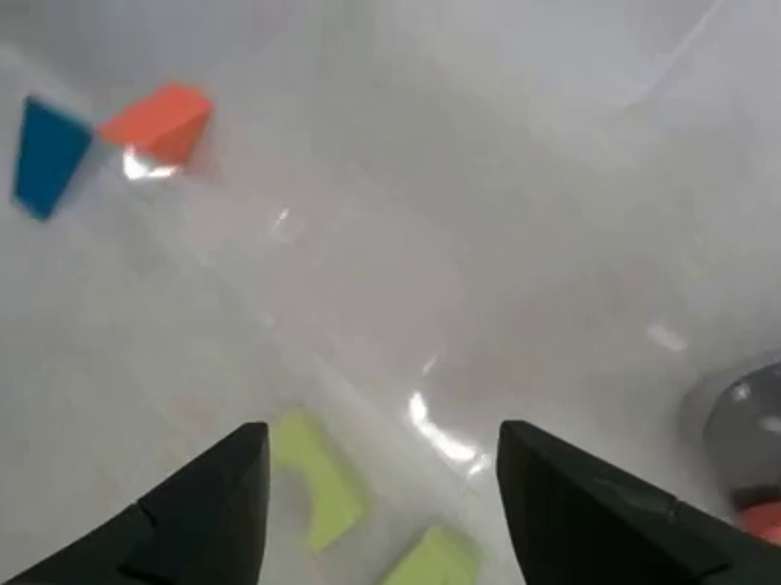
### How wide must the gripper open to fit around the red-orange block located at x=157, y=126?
roughly 3.6 centimeters

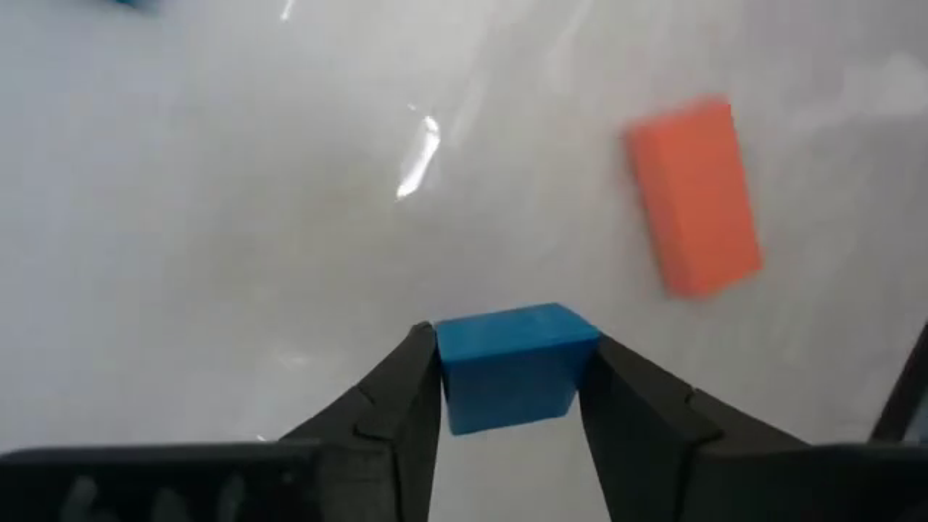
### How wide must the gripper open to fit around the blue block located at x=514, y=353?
roughly 2.9 centimeters

